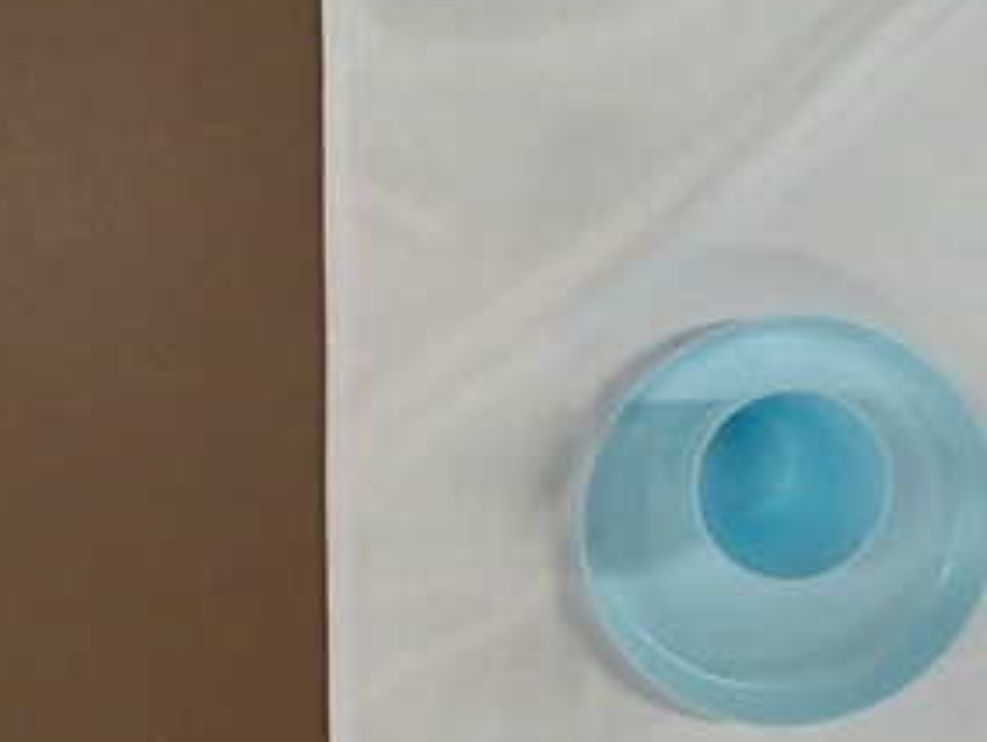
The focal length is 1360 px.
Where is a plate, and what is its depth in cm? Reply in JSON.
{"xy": [792, 481], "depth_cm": 59.2}
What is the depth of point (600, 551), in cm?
61.1
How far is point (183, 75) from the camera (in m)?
0.593
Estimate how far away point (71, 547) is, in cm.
62.0
